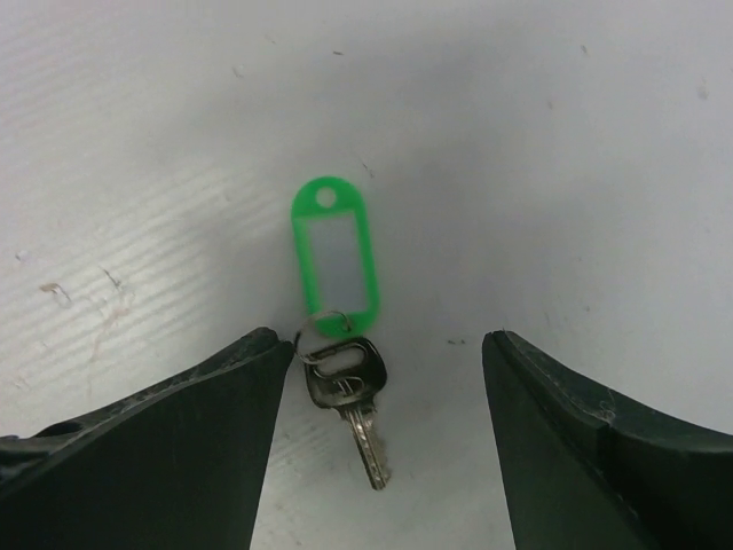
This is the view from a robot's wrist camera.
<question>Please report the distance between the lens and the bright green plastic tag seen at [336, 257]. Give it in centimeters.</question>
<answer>Its depth is about 15.1 centimeters.</answer>
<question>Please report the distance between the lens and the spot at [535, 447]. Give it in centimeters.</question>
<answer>Its depth is about 9.5 centimeters.</answer>
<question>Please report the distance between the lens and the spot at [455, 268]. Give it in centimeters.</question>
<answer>Its depth is about 15.6 centimeters.</answer>
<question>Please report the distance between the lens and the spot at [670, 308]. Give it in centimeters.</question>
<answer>Its depth is about 17.0 centimeters.</answer>
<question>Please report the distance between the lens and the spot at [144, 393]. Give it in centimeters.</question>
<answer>Its depth is about 9.4 centimeters.</answer>
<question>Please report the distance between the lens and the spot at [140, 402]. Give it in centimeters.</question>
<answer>Its depth is about 8.8 centimeters.</answer>
